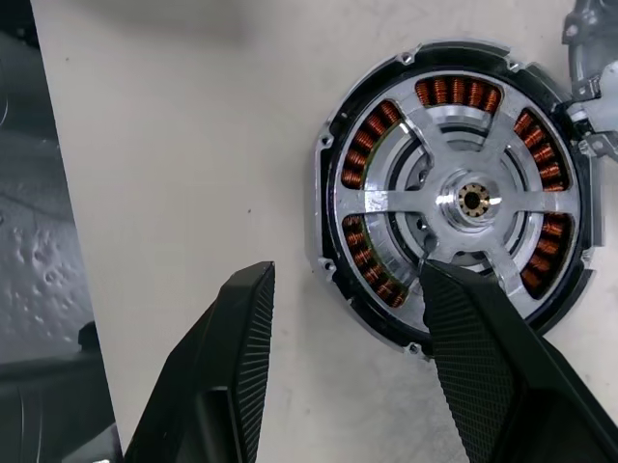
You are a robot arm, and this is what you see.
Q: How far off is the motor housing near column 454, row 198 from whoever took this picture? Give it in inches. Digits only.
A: 4.4
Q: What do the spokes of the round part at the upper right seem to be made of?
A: They seem to be made of a shiny, silvery metal.
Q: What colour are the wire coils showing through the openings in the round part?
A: Copper orange
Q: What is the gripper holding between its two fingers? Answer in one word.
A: Nothing
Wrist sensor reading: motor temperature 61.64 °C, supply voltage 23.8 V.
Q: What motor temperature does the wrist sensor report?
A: 61.64 °C
